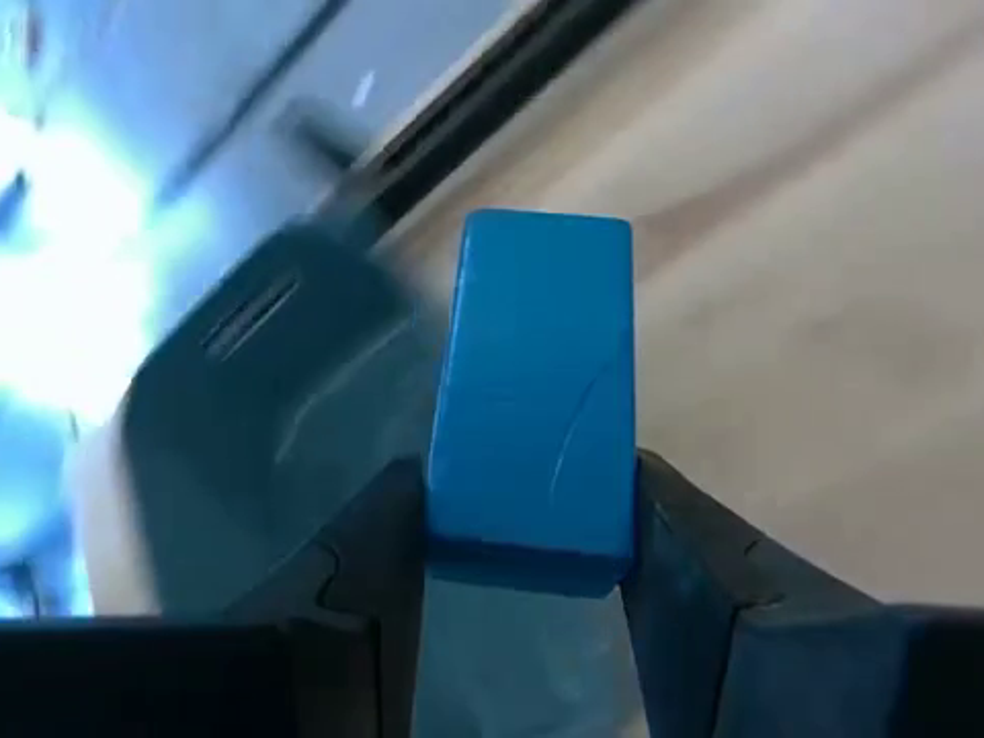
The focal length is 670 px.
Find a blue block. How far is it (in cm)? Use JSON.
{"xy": [534, 441], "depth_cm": 9.7}
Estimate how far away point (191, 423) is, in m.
0.278
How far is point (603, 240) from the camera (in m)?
0.112
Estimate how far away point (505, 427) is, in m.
0.098
